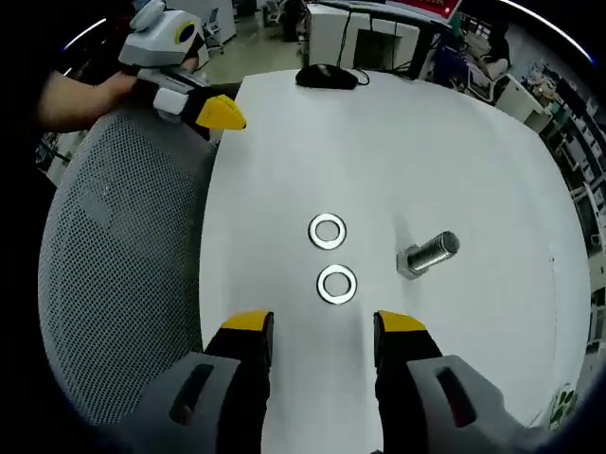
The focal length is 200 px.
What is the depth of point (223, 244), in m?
0.19
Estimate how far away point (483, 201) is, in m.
0.22
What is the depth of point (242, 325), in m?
0.09
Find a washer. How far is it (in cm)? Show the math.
Position in the image: (331, 270)
Edge pixels: (337, 265), (337, 305)
Span in the image = 305 − 265 = 40 px
Real span ≈ 3.6 cm
Depth = focal length × real span ÷ span in the image = 200 × 3.6 ÷ 40 = 18.0 cm
